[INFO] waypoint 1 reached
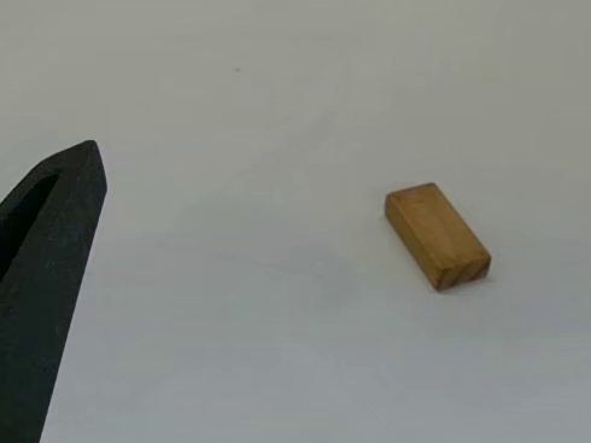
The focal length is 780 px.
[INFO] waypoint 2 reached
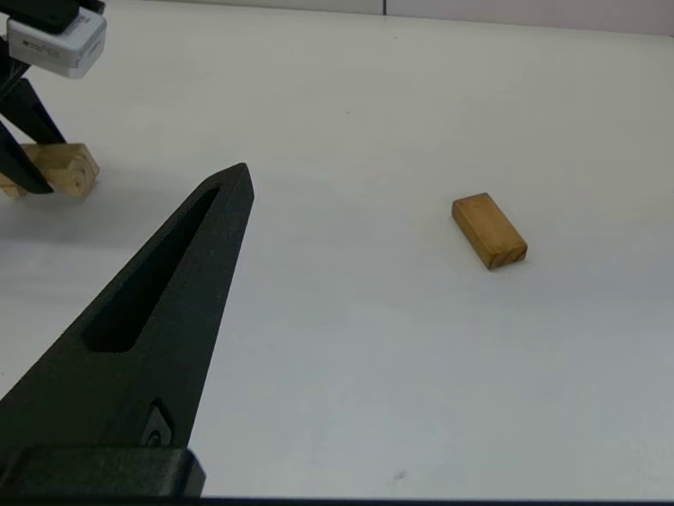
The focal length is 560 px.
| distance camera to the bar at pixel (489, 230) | 37.0 cm |
